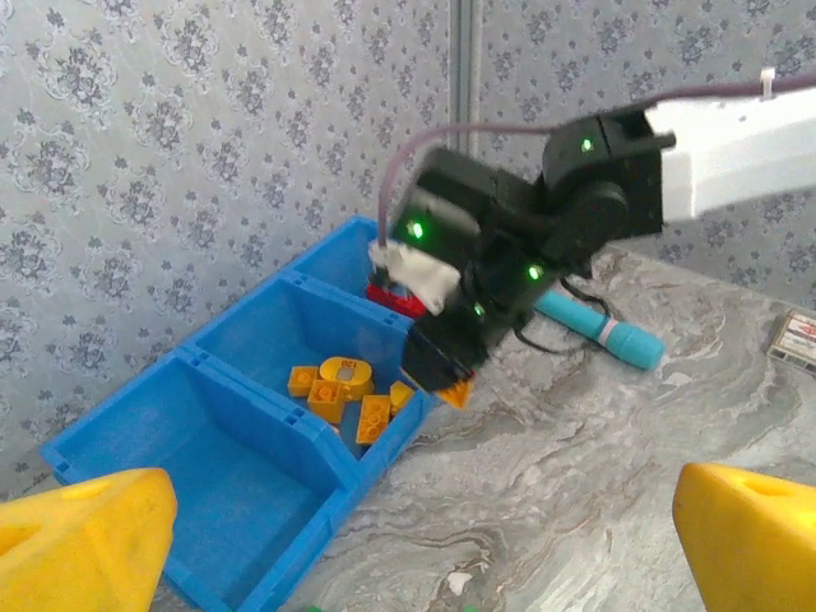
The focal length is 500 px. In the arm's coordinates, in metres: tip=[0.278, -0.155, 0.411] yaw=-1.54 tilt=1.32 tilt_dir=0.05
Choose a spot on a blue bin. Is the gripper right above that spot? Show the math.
Blue bin: at (255, 402)
Where the gripper would land: below the picture
Offset right in the picture ~ -0.172 m
Offset up in the picture ~ 0.251 m
Picture right, in the arm's axes = (cos(yaw), sin(yaw)) = (cos(-1.54), sin(-1.54)) = (0.031, -1.000)
Picture up, in the arm's axes = (-sin(yaw), cos(yaw)) = (1.000, 0.031)
Move = offset right * picture right + offset up * picture up = -0.172 * (0.031, -1.000) + 0.251 * (1.000, 0.031) = (0.246, 0.180) m
Target = tip + move = (0.278, -0.155) + (0.246, 0.180) = (0.524, 0.025) m
Length of the move = sqrt(0.246**2 + 0.180**2) = 0.305 m
Lined up (within 0.02 m)? 0.305 >= 0.02, so no
